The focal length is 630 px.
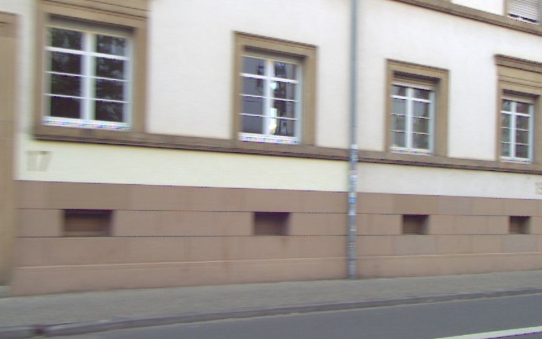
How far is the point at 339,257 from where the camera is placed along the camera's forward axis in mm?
12221

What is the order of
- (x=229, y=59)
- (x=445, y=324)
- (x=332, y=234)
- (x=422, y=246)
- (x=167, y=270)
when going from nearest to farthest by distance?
1. (x=445, y=324)
2. (x=167, y=270)
3. (x=229, y=59)
4. (x=332, y=234)
5. (x=422, y=246)

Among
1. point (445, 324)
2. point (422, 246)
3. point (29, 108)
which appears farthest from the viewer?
point (422, 246)

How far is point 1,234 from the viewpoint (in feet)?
29.9

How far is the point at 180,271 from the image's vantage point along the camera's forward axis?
10.5m

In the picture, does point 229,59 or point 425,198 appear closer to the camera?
point 229,59

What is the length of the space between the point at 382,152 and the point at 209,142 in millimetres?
3836

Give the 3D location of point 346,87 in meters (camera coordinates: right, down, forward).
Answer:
(1.47, -1.52, 12.46)

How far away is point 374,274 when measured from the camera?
12398 millimetres

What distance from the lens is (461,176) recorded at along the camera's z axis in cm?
1407

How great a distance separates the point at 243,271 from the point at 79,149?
3.45 m

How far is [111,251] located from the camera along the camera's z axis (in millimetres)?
9926

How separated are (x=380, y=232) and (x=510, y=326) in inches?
196

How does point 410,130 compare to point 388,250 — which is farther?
point 410,130

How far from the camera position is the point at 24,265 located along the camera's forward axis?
30.4ft

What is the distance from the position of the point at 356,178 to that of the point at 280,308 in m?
4.07

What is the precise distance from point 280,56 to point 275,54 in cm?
10

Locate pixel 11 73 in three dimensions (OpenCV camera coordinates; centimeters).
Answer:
(-375, -132, 919)

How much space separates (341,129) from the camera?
12371mm

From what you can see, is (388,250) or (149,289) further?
(388,250)

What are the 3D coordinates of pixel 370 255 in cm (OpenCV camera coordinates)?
(198, 165, 1262)

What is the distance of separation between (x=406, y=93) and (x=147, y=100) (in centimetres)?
588

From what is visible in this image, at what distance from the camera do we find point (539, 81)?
15.6 meters
